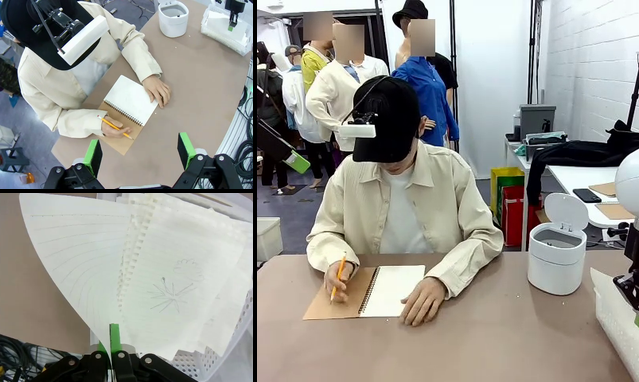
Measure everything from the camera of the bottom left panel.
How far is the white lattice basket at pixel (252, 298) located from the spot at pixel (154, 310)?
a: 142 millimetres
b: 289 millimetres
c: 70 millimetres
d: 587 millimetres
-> a
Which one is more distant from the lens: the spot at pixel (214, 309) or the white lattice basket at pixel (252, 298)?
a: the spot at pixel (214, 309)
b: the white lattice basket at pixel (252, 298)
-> a
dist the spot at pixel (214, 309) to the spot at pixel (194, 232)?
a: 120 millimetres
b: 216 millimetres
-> a
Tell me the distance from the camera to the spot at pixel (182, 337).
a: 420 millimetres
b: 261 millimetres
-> b
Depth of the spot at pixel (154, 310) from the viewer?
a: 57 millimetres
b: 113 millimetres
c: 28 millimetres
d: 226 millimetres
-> d
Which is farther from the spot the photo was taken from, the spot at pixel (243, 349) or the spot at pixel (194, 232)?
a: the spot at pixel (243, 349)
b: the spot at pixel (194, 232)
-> a
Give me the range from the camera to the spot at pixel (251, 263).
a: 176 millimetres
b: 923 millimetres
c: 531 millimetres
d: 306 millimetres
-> a
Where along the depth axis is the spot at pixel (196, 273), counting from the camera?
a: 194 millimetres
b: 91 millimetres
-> a
